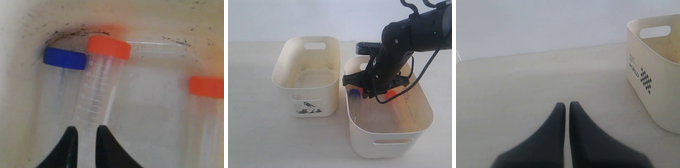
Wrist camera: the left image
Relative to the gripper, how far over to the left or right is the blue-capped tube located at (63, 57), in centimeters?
Left by 1.8 centimeters.
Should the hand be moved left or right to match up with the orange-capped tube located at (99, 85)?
Right.
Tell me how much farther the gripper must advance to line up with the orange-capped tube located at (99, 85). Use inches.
Around 2.6 inches.
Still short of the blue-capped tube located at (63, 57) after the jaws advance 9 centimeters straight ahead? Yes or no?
No.
